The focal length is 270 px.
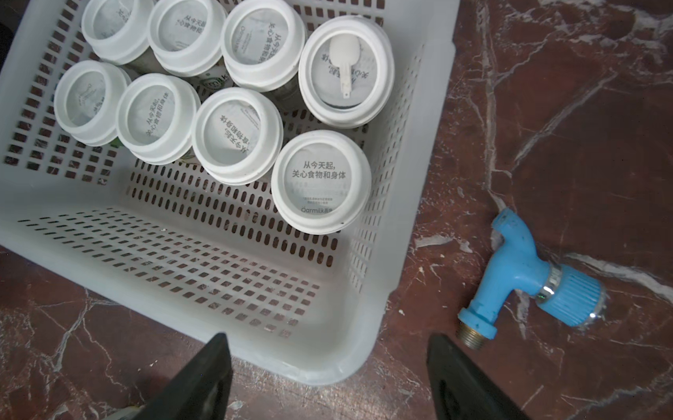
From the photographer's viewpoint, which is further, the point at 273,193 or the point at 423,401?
the point at 423,401

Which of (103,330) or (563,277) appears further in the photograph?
(103,330)

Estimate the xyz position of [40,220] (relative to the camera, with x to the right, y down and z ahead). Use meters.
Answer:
(-0.254, 0.008, 0.219)

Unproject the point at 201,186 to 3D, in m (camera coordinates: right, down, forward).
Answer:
(-0.149, -0.025, 0.285)

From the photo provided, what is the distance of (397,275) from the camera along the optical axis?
6.04 inches

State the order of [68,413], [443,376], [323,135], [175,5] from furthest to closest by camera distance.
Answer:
1. [68,413]
2. [175,5]
3. [323,135]
4. [443,376]

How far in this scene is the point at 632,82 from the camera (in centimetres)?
23.9

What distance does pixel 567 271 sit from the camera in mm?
208

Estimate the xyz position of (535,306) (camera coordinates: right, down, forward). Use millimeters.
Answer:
(168, 75, 235)

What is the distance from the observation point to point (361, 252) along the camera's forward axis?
7.62 inches

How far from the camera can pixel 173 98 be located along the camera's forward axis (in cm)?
21.4

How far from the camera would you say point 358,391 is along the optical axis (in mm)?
250

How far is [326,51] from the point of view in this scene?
0.640 ft

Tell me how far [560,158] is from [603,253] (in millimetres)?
80

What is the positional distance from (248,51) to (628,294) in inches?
14.15

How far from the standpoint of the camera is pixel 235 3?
23.6 centimetres

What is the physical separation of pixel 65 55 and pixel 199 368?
12.73 inches

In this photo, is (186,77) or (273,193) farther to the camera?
(186,77)

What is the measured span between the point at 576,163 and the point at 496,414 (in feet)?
0.858

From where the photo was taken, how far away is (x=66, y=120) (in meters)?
0.224

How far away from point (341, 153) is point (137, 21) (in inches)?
8.45

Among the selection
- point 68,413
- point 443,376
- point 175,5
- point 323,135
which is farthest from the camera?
point 68,413

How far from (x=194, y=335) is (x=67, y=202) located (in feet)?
0.714
